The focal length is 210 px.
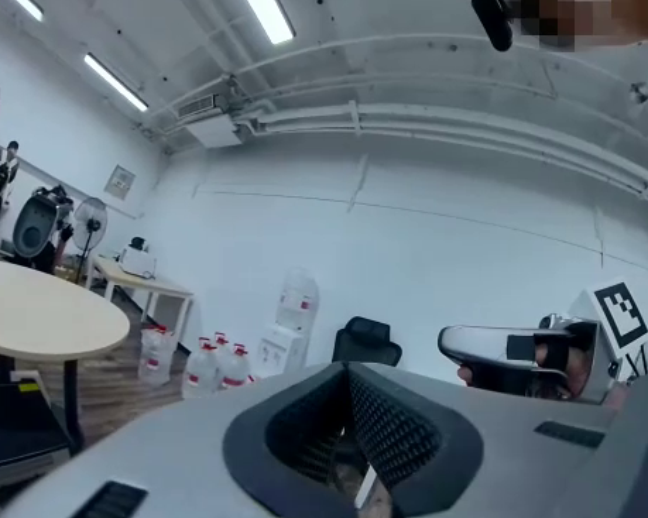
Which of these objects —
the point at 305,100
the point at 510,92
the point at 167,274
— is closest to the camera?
the point at 510,92

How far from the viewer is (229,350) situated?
81.24 inches

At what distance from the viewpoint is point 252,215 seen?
9.247 ft

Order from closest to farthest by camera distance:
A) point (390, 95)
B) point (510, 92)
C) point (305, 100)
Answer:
point (510, 92) → point (390, 95) → point (305, 100)

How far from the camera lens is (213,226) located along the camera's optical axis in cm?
305.5

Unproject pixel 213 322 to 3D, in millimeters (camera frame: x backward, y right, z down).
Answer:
(-2503, -1392, 795)

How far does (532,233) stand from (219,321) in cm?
355.0

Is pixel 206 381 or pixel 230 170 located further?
pixel 230 170

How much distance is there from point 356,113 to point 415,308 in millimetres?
1926

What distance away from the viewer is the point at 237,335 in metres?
2.308

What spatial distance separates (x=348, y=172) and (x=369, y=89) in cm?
118.7

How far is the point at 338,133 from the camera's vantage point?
2.774m

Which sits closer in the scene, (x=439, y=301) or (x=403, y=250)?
(x=439, y=301)

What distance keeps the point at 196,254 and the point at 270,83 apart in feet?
9.258

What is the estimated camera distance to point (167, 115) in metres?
3.262

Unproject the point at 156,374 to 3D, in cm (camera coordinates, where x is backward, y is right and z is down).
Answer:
(-162.4, -161.8, 109.3)

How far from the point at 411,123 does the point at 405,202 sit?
792 mm

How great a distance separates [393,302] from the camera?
180.4cm

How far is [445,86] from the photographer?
5.931ft

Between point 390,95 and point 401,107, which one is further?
point 390,95

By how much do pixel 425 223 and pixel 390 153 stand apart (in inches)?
41.74

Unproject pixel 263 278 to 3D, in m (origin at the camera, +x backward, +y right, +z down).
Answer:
(-2.410, -0.697, 0.226)

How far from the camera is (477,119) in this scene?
53.67 inches
